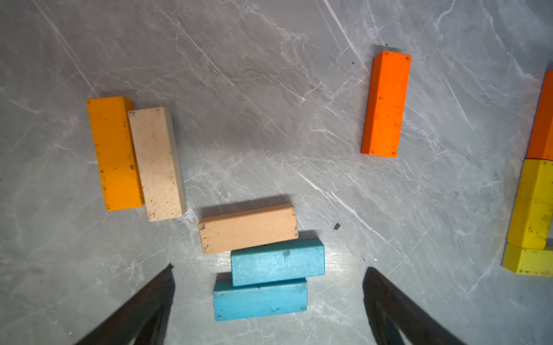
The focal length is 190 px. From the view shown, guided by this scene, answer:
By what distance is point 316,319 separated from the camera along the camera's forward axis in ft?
0.69

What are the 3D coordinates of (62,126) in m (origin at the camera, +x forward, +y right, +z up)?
(0.166, -0.179, 0.035)

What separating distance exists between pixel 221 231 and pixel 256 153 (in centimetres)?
7.5

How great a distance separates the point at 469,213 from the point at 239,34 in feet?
0.98

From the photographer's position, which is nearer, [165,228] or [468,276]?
[165,228]

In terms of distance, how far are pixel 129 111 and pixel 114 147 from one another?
3.0 cm

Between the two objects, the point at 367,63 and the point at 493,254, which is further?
the point at 493,254

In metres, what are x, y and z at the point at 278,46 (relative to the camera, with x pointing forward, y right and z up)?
(0.178, 0.007, 0.106)

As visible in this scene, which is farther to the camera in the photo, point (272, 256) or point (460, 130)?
point (460, 130)

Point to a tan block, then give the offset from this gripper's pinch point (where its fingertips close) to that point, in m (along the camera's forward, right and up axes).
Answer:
[248, 228], offset (0.083, -0.021, -0.001)

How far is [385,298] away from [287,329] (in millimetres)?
172

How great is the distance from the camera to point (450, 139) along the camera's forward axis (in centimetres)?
20.5

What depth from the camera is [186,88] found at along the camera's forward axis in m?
0.17

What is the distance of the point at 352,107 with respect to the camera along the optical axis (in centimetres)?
19.1

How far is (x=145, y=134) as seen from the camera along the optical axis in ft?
0.53

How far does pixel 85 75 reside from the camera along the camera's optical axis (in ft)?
0.54

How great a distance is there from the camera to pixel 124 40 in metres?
0.17

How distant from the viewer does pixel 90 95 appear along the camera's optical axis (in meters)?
0.17
